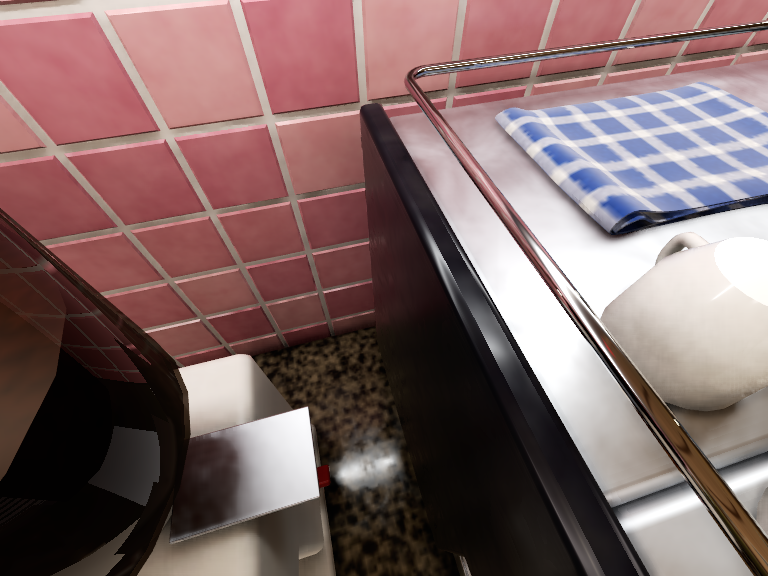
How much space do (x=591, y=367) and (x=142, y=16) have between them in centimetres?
39.1

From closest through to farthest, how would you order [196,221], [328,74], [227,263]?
[328,74] < [196,221] < [227,263]

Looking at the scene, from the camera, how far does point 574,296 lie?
12.5 cm

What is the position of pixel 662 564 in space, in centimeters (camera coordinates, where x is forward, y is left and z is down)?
(11.2, -9.4, 9.4)

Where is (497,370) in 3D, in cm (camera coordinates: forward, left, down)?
(14.4, -4.9, 3.6)

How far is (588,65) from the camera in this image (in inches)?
15.12

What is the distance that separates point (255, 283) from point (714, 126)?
1.808ft

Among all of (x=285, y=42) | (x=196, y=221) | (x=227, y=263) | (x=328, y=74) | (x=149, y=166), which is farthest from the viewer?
(x=227, y=263)

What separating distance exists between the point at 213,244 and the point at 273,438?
29.3 cm

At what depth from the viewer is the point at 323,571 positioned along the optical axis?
448mm

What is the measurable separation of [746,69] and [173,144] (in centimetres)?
59.9

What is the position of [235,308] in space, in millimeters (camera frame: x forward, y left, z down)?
(559, 252, 35)

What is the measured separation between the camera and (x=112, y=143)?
0.321 m

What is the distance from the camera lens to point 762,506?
119mm

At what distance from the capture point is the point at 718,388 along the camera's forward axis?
0.127 metres

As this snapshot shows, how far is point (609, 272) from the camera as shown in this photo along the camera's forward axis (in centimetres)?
18.7

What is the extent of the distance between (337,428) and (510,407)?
51.1 cm

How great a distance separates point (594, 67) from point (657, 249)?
1.036ft

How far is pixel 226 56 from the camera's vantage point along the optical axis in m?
0.290

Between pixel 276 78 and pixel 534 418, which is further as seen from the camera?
pixel 276 78

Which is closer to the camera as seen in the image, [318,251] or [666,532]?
[666,532]

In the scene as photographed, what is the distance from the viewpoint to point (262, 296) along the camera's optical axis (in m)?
0.550
